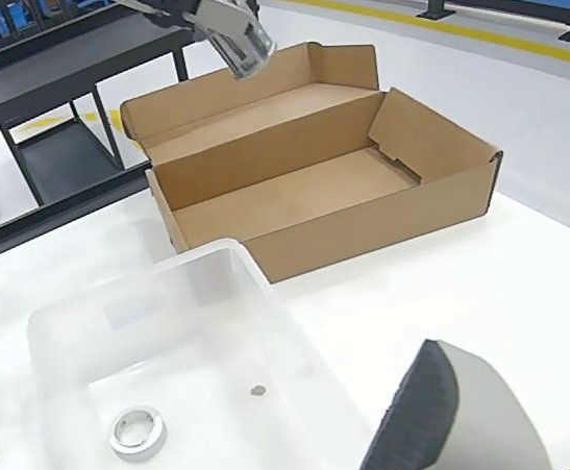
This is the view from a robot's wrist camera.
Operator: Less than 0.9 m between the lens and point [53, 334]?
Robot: Yes
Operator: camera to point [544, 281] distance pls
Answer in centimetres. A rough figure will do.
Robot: 48 cm
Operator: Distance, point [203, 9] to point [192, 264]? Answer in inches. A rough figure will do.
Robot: 8 in
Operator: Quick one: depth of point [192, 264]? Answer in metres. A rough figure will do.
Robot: 0.43 m
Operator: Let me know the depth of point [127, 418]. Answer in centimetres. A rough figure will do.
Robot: 40 cm
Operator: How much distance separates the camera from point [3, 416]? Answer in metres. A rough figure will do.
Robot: 0.41 m
